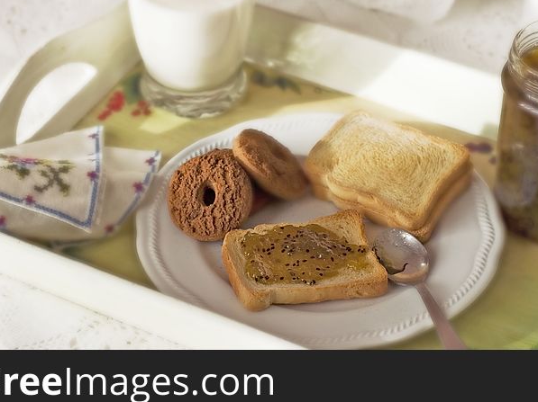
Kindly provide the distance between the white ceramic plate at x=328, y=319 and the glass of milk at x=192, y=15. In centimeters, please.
I'd say 23.3 centimeters.
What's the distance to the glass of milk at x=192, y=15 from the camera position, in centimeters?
Estimated at 96.6 centimeters.
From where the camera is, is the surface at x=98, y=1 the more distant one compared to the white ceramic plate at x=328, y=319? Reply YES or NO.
YES
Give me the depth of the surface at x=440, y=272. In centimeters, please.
86.8 centimeters, roughly.
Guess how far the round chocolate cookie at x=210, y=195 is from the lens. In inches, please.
Its depth is about 35.8 inches.
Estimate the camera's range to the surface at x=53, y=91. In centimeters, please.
Depth: 109.8 centimeters.
